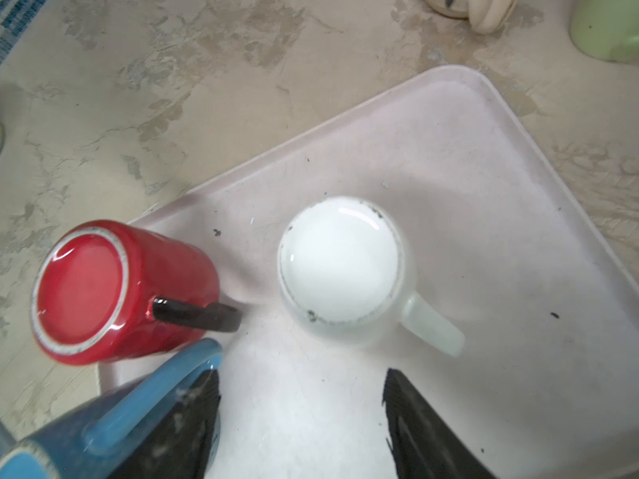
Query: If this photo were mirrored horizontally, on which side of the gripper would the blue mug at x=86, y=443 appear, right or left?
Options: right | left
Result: right
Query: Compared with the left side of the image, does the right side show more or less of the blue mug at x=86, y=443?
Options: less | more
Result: less
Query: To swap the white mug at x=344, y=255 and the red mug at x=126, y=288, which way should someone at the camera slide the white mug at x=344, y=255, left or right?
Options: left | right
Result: left
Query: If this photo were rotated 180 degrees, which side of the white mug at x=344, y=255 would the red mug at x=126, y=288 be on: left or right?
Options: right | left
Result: right
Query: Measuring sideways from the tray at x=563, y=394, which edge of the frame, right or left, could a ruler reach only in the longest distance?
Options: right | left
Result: left
